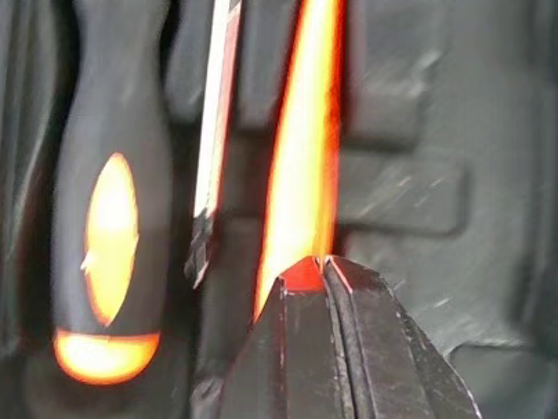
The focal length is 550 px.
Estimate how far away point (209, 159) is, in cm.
11.1
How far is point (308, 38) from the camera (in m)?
0.109
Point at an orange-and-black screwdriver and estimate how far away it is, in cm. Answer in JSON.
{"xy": [108, 233], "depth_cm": 10.2}
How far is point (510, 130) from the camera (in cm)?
12.9
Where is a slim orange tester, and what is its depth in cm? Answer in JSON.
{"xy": [301, 148], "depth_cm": 11.0}
